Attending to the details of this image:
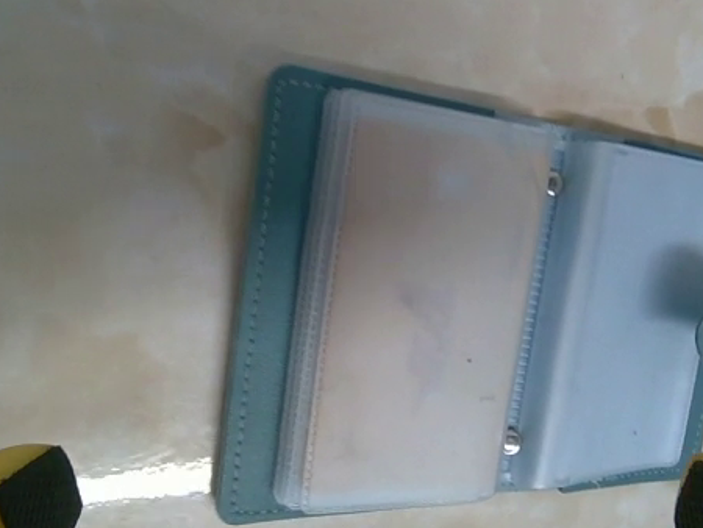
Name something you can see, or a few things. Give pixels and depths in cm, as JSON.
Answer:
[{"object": "card holder", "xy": [489, 305], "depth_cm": 15.0}]

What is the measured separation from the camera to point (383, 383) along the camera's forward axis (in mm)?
143

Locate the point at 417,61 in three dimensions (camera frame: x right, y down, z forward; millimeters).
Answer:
(16, -49, 146)

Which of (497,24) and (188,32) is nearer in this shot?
(188,32)

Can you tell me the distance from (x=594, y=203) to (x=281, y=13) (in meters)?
0.09

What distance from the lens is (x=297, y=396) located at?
0.14 meters

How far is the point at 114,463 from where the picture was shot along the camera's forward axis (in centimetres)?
13.6

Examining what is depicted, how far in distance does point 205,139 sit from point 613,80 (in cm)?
11.4

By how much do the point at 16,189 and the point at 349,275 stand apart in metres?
0.07

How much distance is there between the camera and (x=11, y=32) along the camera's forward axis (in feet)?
0.38

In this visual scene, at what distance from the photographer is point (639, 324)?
17.4 cm

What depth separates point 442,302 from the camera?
14.5cm

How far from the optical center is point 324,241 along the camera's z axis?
5.31 inches

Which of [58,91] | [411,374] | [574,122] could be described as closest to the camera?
[58,91]

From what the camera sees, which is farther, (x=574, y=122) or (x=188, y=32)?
(x=574, y=122)

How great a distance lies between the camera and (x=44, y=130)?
12.0 centimetres

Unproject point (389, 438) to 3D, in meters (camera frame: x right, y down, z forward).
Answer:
(0.009, 0.041, 0.145)

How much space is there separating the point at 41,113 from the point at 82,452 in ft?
0.23
